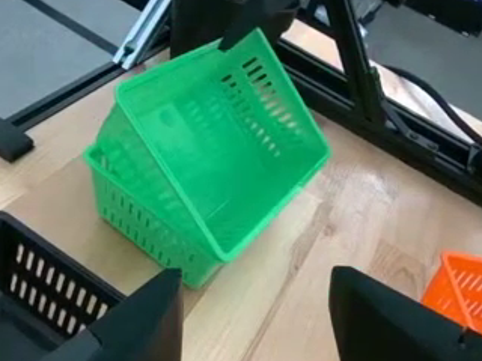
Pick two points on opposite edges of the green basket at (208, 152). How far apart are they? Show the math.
True span ≈ 16.2 cm
Opposite edges: (122, 231), (279, 64)
Apparent span = √((279 - 122)² + (231 - 64)²) = 229 px
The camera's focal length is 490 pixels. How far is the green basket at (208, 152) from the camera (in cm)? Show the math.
Distance from the camera = focal length · true span / apparent span = 490 · 16.2 / 229 = 34.7 cm
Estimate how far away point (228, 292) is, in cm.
32.7
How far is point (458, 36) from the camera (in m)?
3.13
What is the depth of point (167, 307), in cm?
8.3
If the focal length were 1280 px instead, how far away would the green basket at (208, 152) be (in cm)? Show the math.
Distance from the camera = focal length · true span / apparent span = 1280 · 16.2 / 229 = 90.6 cm
